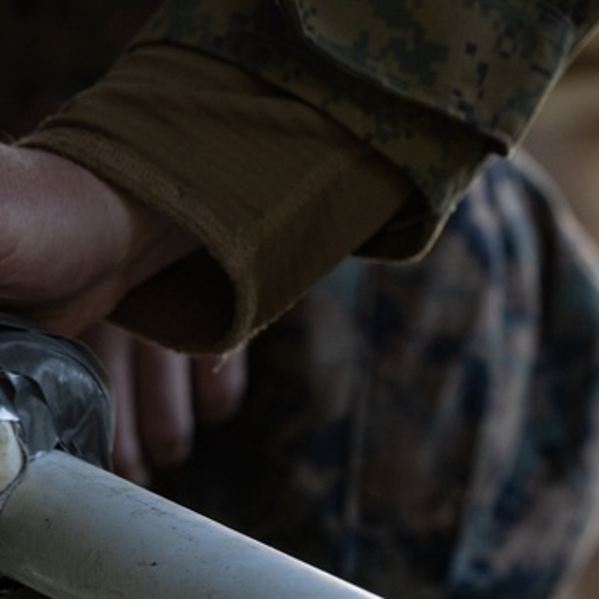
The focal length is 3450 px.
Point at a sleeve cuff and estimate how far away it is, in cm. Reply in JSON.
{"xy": [231, 191], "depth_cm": 92.0}
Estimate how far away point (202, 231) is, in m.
0.916
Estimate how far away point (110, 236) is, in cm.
91.2
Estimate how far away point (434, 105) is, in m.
0.917
